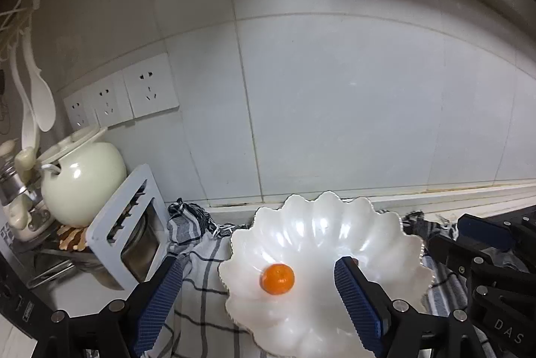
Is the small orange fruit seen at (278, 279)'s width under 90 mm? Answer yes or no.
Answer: yes
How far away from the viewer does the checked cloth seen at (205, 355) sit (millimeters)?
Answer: 246 mm
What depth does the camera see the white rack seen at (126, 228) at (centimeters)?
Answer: 29.1 cm
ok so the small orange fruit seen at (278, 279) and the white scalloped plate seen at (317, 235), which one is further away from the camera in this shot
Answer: the white scalloped plate
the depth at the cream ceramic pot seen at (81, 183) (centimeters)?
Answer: 25.1 cm
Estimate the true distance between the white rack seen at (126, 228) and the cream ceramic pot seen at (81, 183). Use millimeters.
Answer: 94 mm
